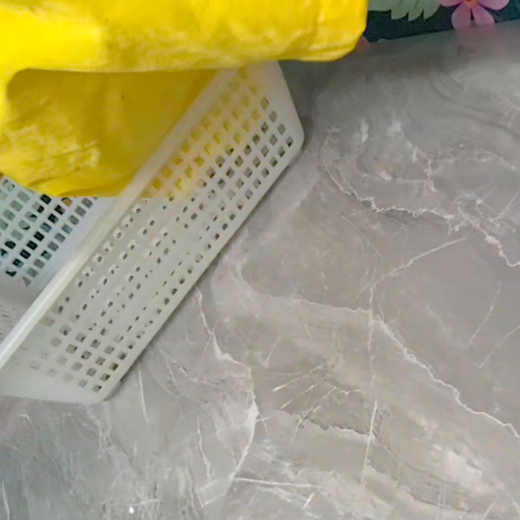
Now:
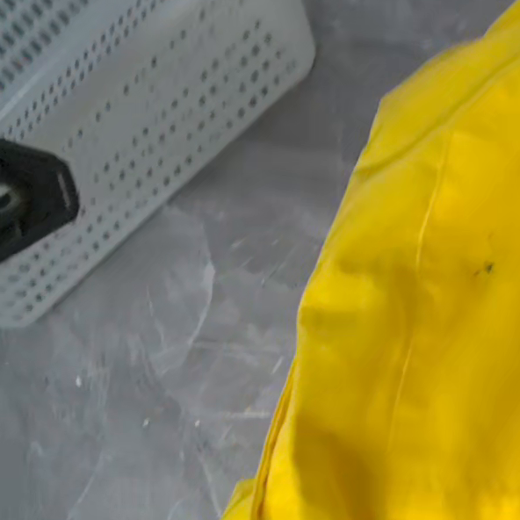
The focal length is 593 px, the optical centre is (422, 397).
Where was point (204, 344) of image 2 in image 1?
[244, 479]
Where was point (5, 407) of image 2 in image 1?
out of view
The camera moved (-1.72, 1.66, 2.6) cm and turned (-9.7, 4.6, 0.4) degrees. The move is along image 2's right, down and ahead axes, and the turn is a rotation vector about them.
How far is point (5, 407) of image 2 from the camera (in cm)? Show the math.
Same point in image 1: out of view, so can't triangulate
Estimated depth ≈ 41.4 cm
